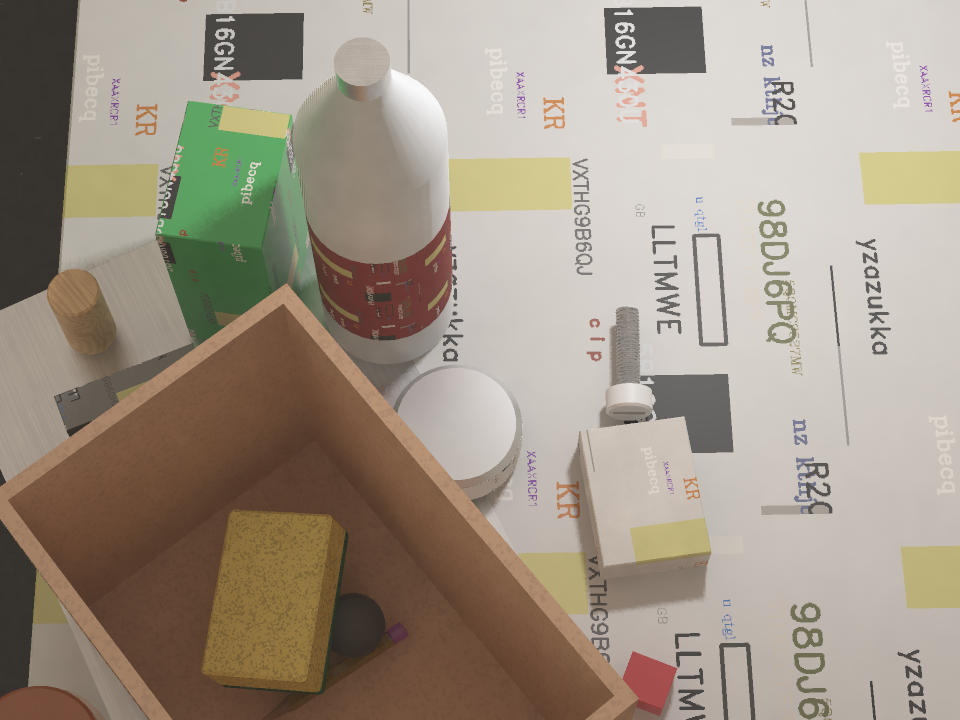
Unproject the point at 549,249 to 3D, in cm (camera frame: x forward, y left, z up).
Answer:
(134.0, -4.8, 7.6)

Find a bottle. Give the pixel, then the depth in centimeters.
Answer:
(377, 205), 109.3 centimeters

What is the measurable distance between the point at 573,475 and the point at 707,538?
0.101 metres

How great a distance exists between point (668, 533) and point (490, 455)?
123 mm

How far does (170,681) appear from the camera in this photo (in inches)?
47.99

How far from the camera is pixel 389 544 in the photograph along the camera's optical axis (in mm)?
1253

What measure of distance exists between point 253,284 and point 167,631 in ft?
0.741

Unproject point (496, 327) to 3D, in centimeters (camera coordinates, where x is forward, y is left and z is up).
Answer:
(131.7, -1.1, 2.2)

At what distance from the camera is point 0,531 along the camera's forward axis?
2131 mm

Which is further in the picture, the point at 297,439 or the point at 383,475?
the point at 297,439

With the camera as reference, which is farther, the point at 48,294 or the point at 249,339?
the point at 48,294

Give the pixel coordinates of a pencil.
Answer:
(340, 672)

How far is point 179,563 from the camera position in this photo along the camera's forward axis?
124.9 cm

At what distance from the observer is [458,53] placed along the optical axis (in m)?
1.400

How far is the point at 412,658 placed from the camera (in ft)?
4.017

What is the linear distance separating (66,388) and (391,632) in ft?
0.912

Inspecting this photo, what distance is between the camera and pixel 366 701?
3.983 ft

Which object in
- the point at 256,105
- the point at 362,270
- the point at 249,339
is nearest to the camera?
the point at 249,339

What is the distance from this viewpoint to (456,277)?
1332 mm
